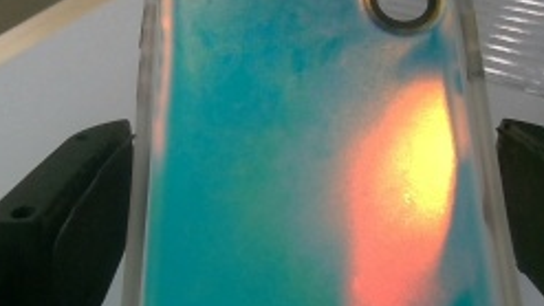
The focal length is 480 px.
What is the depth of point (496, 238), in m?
0.082
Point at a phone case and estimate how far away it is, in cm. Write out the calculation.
Location: (320, 263)
Opposite edges: (137, 134), (490, 134)
Size in the image = 490 − 137 = 353 px
Real size ≈ 6.5 cm
Depth = focal length × real size ÷ size in the image = 480 × 6.5 ÷ 353 = 8.8 cm
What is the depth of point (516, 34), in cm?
27.2
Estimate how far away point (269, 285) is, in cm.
8.2
